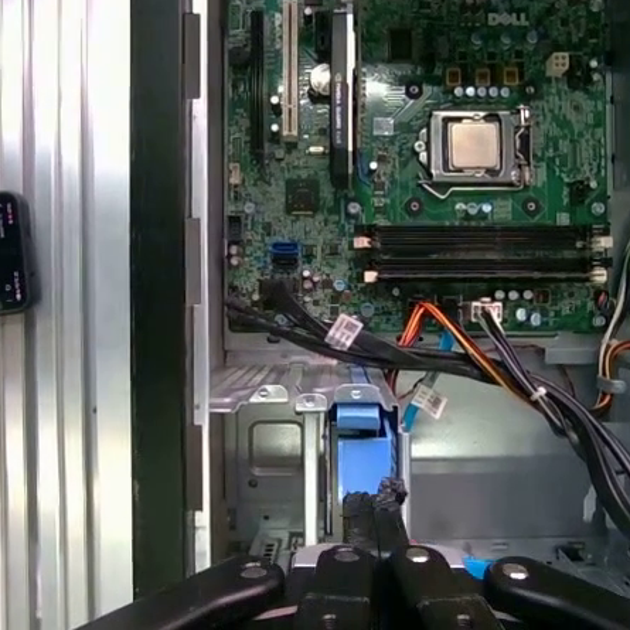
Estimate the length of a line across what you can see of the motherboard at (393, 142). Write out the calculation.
Actual size ~ 24.4 cm
Opposite edges: (227, 142), (606, 142)
Size in the image = 606 - 227 = 379 px
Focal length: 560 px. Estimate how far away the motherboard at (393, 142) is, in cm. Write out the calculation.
Depth = focal length * actual size / size in the image = 560 * 24.4 / 379 = 36.1 cm
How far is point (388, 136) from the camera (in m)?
0.357
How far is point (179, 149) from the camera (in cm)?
19.9
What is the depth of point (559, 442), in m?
0.376
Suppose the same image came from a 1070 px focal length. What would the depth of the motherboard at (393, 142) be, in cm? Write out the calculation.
Depth = focal length * actual size / size in the image = 1070 * 24.4 / 379 = 68.9 cm
